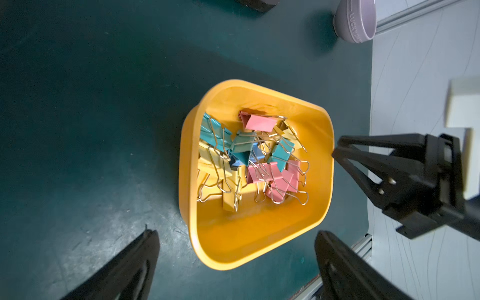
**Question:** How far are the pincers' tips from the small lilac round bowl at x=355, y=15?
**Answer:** 44.7 centimetres

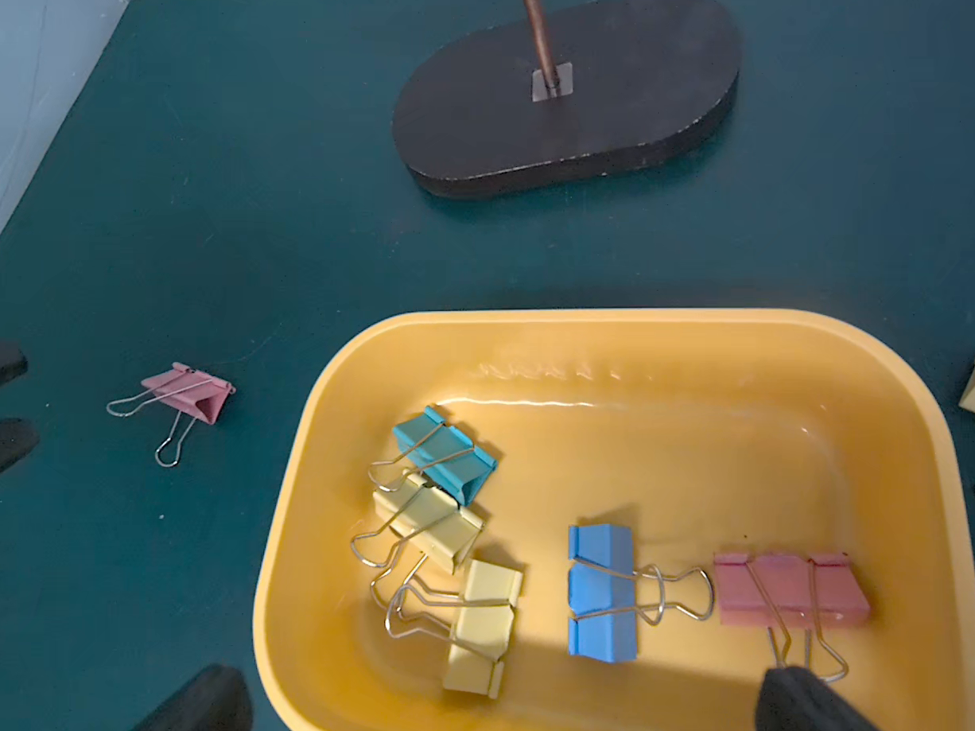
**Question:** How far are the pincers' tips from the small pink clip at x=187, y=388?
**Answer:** 32.6 centimetres

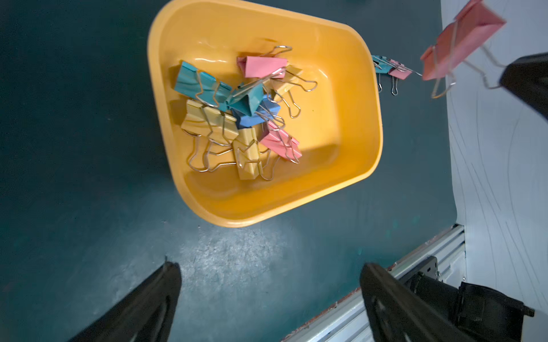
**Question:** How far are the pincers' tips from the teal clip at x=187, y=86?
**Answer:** 16.0 centimetres

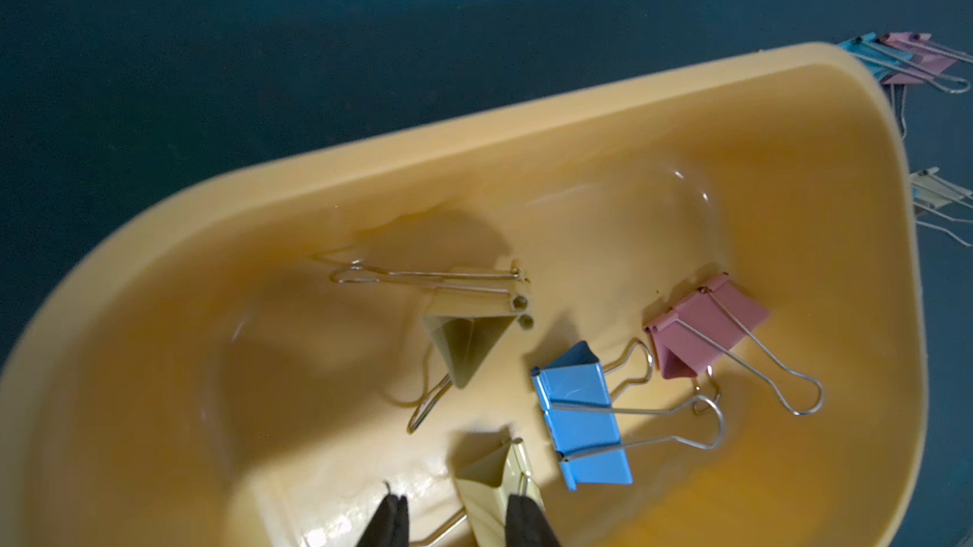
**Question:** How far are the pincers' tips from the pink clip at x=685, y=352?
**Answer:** 12.4 centimetres

